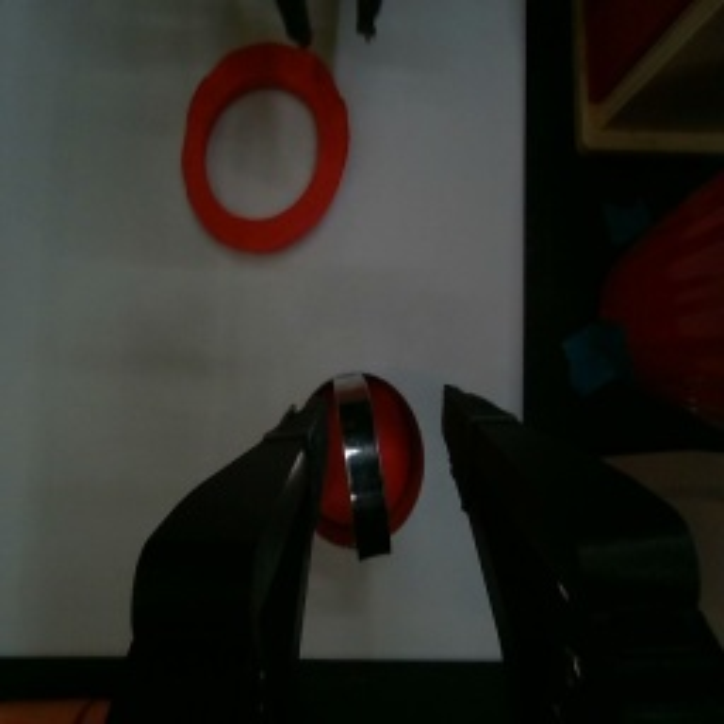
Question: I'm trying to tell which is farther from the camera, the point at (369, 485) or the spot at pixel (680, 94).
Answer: The spot at pixel (680, 94).

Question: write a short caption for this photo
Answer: a robot gripper hovers over a pale work surface in dim light.

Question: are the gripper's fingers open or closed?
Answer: open

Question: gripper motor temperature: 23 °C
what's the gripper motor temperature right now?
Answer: 23 °C

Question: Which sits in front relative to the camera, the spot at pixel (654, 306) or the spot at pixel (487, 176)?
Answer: The spot at pixel (654, 306).

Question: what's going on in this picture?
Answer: a dark two-fingered gripper is reaching over a red rounded object with a shiny metal strip on it, with a red ring lying further up on a pale surface.

